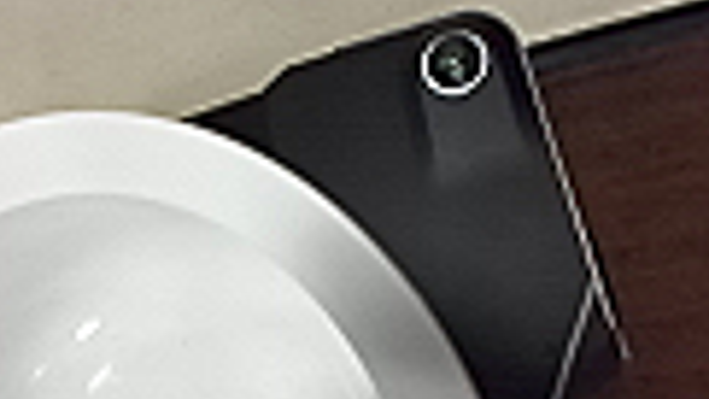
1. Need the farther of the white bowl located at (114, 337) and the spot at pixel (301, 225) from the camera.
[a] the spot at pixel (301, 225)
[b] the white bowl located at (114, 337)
b
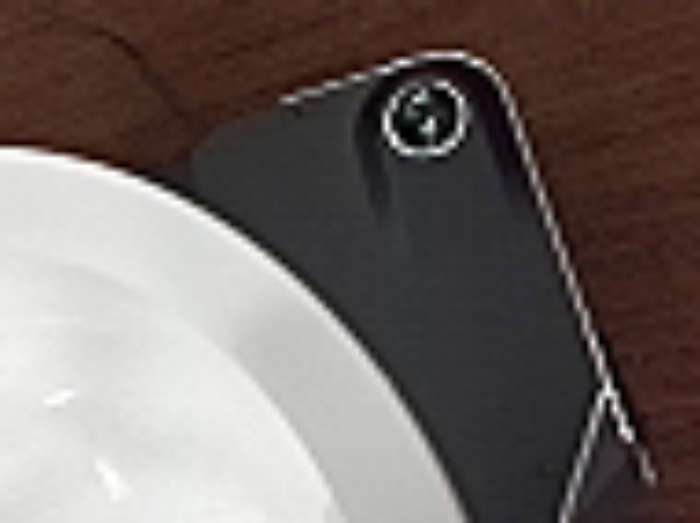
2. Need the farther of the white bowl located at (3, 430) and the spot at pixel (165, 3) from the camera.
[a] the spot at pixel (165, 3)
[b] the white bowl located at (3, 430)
a
